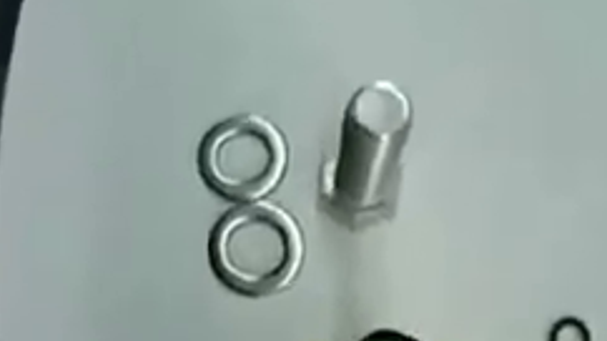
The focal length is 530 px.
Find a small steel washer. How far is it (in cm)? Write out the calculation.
Pixel: (247, 124)
Edges: (199, 157), (287, 157)
Apparent span = 287 - 199 = 88 px
Real span ≈ 3.6 cm
Distance = focal length * real span / apparent span = 530 * 3.6 / 88 = 21.7 cm
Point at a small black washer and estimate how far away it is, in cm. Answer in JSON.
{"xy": [570, 337], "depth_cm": 18.8}
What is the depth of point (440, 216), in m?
0.207
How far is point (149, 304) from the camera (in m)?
0.179
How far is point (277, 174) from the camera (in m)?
0.207
